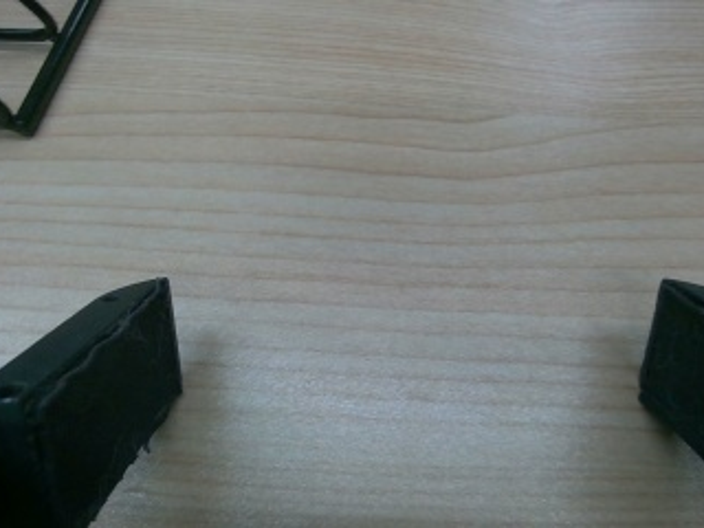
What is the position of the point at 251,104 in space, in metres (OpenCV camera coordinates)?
(-0.027, -0.043, 0.130)

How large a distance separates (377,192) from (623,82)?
7.9cm

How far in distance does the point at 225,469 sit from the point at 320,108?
9.1 cm

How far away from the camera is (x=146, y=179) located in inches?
4.71

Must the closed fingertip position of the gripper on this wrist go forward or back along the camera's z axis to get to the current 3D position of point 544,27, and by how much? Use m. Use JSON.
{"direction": "forward", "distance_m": 0.029}

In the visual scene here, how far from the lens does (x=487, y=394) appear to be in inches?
3.68

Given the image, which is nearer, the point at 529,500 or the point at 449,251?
the point at 529,500

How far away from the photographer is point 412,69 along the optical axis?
135mm

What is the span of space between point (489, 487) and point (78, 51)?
157 mm

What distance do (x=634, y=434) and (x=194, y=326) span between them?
0.090 meters

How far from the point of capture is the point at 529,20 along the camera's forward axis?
0.143 m

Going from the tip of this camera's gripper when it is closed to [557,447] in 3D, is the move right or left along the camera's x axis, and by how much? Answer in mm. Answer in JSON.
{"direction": "right", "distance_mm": 27}

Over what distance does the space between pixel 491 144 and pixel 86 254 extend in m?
0.101

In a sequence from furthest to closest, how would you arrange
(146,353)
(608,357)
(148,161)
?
(148,161)
(608,357)
(146,353)

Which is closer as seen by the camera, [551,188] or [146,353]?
[146,353]

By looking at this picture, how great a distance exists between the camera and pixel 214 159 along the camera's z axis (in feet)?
0.400

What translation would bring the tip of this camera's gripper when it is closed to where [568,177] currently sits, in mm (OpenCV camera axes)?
(41, -30, 4)

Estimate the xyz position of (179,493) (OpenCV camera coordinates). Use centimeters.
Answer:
(-3.1, 4.2, 8.7)

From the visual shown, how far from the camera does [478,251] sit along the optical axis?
0.354 ft

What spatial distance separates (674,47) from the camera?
0.448ft

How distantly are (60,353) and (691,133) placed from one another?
0.147m

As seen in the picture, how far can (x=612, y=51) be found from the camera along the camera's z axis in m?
0.136

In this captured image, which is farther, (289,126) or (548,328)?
(289,126)

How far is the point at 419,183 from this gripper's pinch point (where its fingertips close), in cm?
2.9

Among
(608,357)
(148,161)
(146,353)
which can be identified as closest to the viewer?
(146,353)

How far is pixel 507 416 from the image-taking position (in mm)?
92

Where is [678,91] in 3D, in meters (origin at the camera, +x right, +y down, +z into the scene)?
(0.090, -0.048, 0.129)
